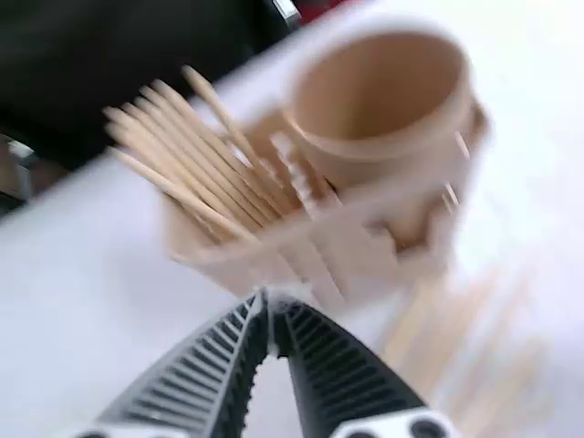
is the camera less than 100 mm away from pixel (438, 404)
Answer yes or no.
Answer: no
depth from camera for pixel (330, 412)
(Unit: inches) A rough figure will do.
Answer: approximately 3 in
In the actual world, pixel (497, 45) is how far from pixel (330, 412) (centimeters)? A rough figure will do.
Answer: approximately 39 cm
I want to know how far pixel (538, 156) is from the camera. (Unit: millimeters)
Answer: approximately 318 mm
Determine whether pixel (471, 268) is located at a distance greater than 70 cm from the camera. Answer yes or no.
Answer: no
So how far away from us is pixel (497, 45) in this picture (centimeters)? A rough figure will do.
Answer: approximately 37 cm
